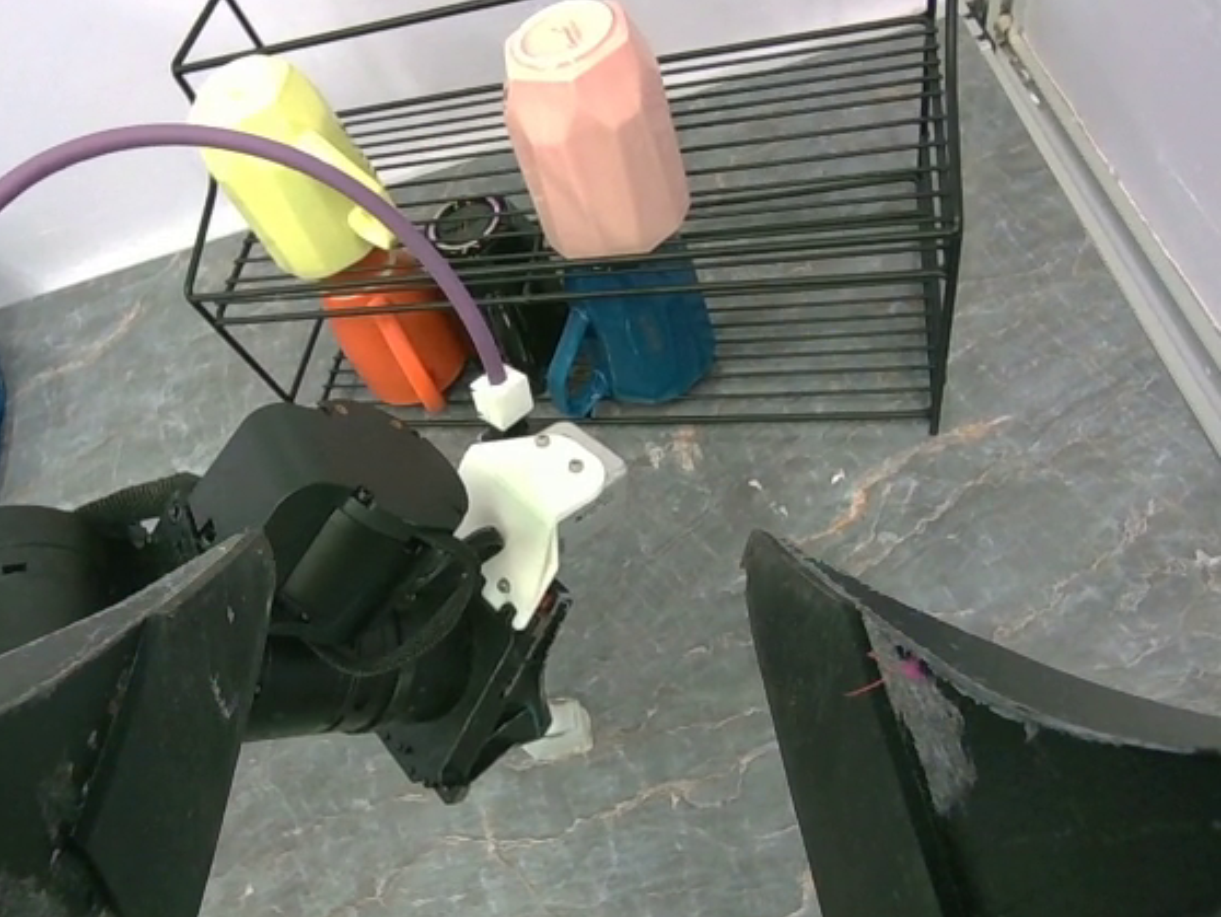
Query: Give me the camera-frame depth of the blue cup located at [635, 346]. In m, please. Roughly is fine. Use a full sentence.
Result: In this image, the depth of the blue cup located at [635, 346] is roughly 0.51 meters.
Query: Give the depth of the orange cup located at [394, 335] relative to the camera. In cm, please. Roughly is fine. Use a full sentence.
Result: Measured from the camera, the orange cup located at [394, 335] is 55 centimeters away.
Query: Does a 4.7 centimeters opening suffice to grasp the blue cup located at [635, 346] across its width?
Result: No.
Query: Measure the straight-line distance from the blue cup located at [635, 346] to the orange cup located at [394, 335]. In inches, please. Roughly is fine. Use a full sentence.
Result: The distance of the blue cup located at [635, 346] from the orange cup located at [394, 335] is about 6 inches.
